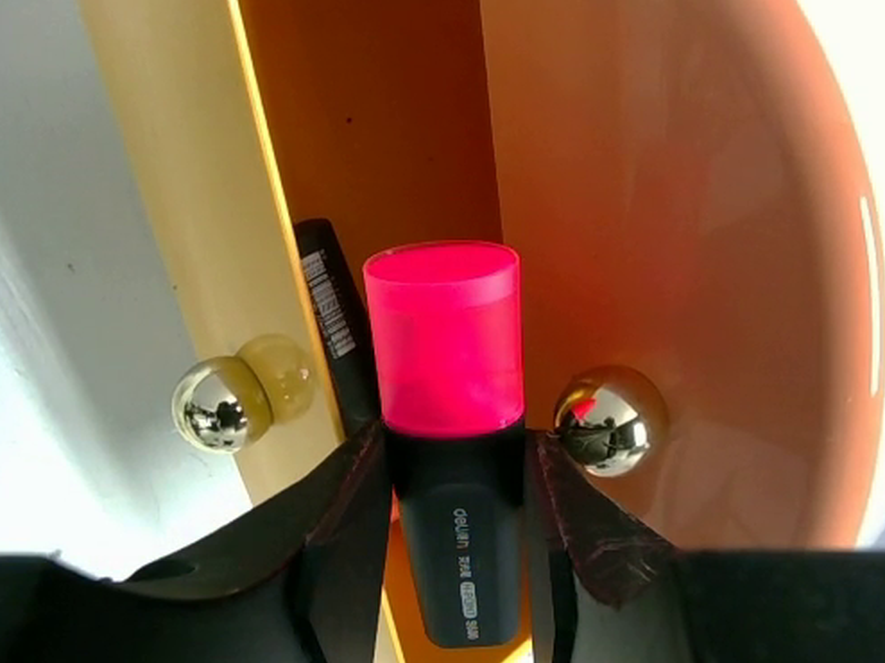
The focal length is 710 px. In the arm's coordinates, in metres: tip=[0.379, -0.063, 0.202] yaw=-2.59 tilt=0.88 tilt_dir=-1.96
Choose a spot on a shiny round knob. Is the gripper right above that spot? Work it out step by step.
Shiny round knob: pixel (610, 413)
Going straight down, the gripper lands at: (134, 266)
Gap right in the image ≈ 0.017 m
Gap up in the image ≈ 0.011 m, after correcting for the viewing angle (in raw pixels, the point is below the landing spot)
Image right, in the arm's axes = (cos(yaw), sin(yaw)) = (cos(-2.59), sin(-2.59)) = (-0.852, -0.524)
Image up, in the arm's axes = (-sin(yaw), cos(yaw)) = (0.524, -0.852)
Move = gap right * image right + gap up * image up = 0.017 * (-0.852, -0.524) + 0.011 * (0.524, -0.852) = (-0.009, -0.018) m
New position = tip + move = (0.379, -0.063) + (-0.009, -0.018) = (0.370, -0.081) m
Distance to move = sqrt((-0.009)^2 + (-0.018)^2) = 0.02012 m
Lined up (within 0.02 m)? 0.02012 >= 0.02, so no
